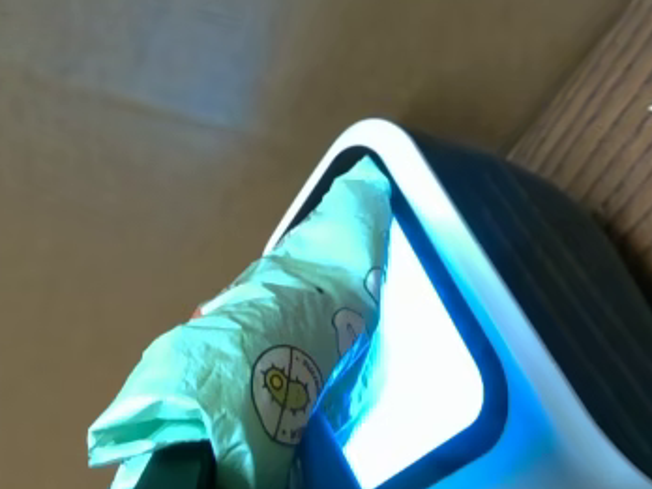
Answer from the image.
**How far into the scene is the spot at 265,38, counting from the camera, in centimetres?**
19.4 cm

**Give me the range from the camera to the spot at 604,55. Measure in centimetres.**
21.3 cm

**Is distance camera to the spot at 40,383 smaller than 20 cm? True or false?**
false

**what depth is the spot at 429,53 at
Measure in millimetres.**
211 mm

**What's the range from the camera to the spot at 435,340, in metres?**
0.145 m

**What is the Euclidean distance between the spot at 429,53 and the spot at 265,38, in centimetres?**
5.7 cm

